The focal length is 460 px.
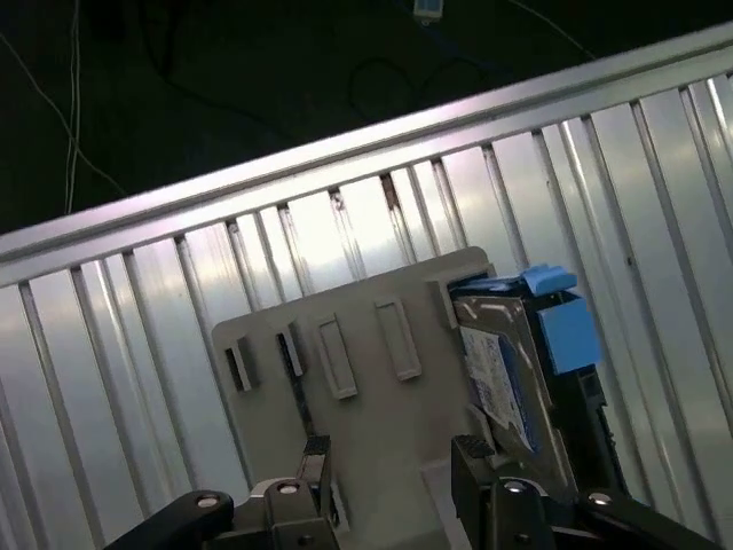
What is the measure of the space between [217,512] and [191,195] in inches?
11.09

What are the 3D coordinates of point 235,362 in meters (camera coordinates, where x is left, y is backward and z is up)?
(0.088, -0.311, -0.057)

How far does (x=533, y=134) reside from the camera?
13.74 inches

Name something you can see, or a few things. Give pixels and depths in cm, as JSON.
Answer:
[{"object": "plate", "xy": [354, 391], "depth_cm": 31.9}, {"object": "disk", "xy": [504, 371], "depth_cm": 23.1}]

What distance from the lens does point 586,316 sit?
180 millimetres

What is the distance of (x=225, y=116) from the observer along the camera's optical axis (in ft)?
3.87

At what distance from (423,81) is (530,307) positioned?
113.8cm

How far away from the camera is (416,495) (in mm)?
328

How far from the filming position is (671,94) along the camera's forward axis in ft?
1.13

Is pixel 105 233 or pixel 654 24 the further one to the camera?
pixel 654 24

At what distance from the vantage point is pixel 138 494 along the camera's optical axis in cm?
33.3

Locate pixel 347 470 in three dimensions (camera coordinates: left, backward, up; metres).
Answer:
(0.012, -0.328, -0.138)

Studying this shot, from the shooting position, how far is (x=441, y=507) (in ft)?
0.89

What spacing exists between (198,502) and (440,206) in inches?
10.98

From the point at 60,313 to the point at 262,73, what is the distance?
39.99 inches

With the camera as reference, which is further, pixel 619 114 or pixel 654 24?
pixel 654 24

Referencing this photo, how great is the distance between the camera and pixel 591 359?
180 millimetres

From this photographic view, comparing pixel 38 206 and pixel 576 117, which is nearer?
pixel 576 117
